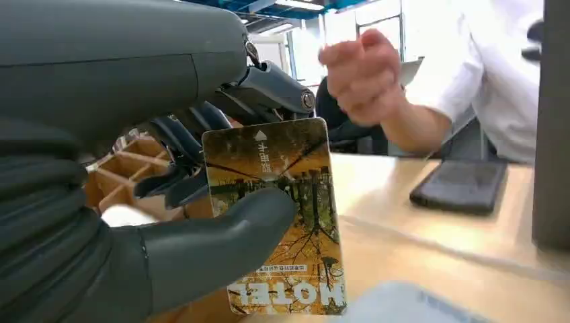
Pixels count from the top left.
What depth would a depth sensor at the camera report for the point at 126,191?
23.4 cm
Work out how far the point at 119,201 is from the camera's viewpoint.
23.1 cm
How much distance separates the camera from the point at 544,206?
22.1 cm
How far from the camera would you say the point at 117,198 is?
23.0 cm
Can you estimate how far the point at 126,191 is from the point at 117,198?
0.8 cm
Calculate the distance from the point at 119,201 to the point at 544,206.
33.0 cm
